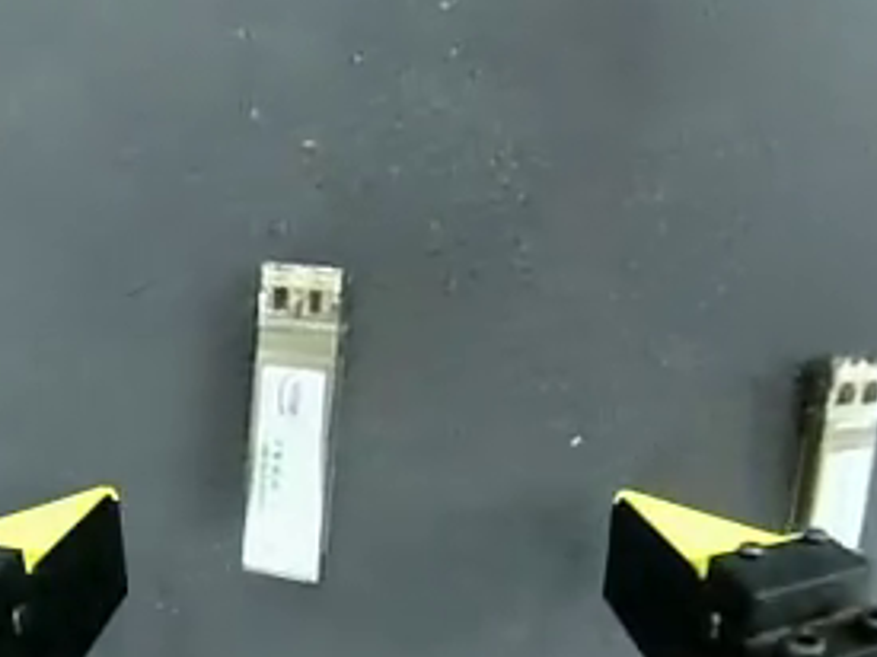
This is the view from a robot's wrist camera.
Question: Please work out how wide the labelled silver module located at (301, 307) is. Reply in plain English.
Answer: From the image, the width of the labelled silver module located at (301, 307) is estimated at 14 mm.

